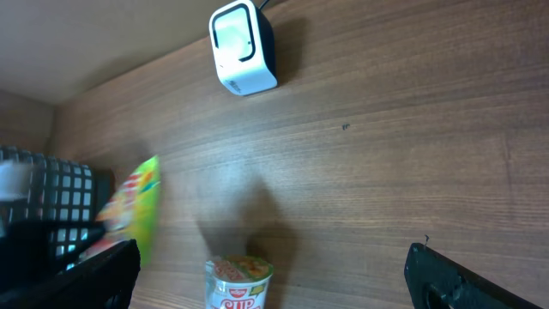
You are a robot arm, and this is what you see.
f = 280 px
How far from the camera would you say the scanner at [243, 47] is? It's roughly 419 millimetres from the lens.
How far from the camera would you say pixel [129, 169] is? It's roughly 628 millimetres from the lens.
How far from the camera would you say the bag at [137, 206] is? It's roughly 344 millimetres from the lens.
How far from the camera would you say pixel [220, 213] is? It's roughly 474 millimetres from the lens.
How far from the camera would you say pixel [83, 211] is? It's roughly 590 millimetres from the lens.
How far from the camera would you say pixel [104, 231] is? It's roughly 328 millimetres from the lens.
